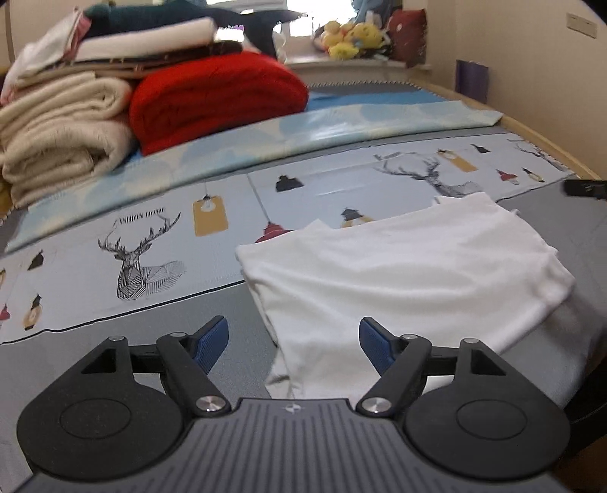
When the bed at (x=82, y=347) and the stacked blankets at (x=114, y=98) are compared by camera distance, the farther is the stacked blankets.
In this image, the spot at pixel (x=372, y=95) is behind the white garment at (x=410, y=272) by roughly 77.7 cm.
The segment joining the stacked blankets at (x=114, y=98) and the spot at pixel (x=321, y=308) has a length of 87.4 cm.
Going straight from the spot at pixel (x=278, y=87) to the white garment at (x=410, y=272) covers 72.5 cm.
